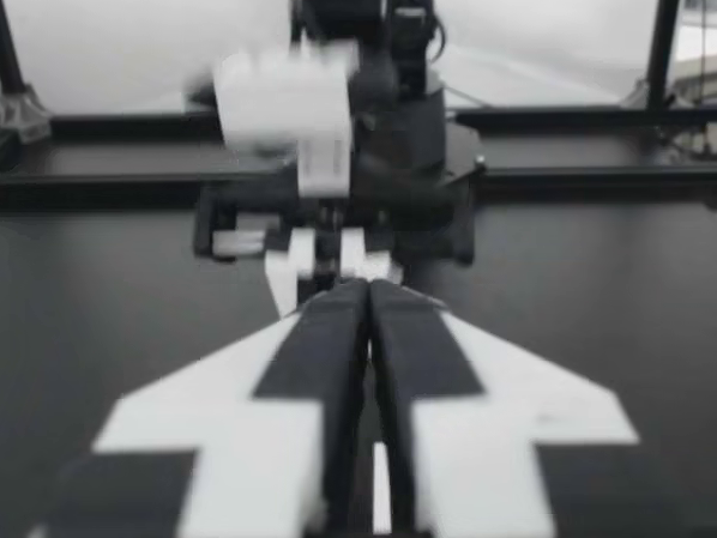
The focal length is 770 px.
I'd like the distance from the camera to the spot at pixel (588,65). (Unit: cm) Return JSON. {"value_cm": 89.0}
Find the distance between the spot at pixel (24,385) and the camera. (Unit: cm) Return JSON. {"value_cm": 51.5}
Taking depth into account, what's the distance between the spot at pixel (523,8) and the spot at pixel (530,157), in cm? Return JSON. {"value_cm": 20.4}
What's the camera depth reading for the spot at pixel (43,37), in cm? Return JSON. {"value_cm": 88.5}
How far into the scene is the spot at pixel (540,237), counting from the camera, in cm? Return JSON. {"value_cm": 65.3}
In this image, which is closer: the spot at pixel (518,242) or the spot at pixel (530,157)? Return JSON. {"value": "spot at pixel (518,242)"}
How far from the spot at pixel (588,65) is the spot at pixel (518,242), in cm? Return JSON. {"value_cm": 35.3}
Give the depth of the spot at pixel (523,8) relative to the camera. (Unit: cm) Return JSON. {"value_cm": 87.6}
